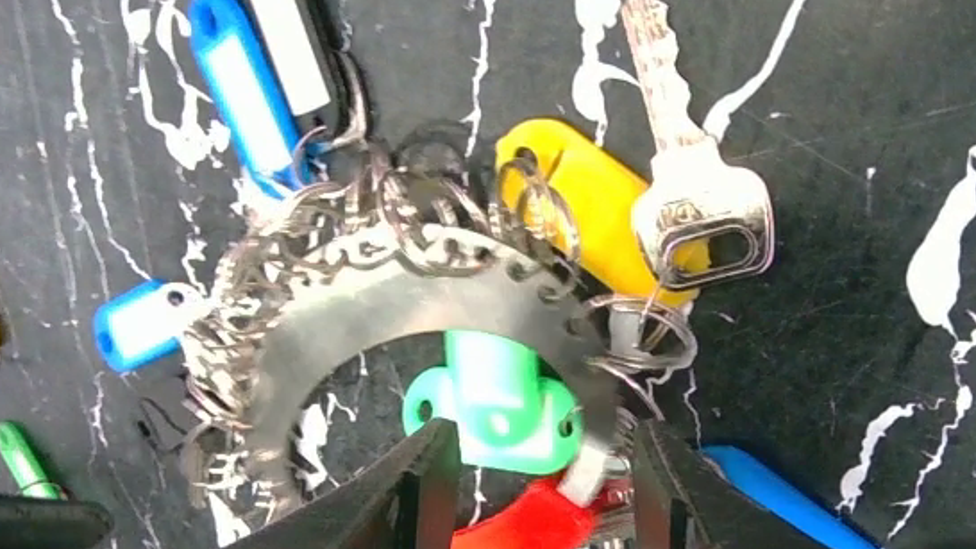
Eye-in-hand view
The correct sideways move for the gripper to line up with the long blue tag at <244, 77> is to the left.
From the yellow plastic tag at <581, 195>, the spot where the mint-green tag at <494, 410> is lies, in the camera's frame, 0.8 in to the left, 1.7 in down and 0.8 in forward.
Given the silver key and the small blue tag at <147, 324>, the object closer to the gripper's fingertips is the silver key.
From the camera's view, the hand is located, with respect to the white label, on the right.
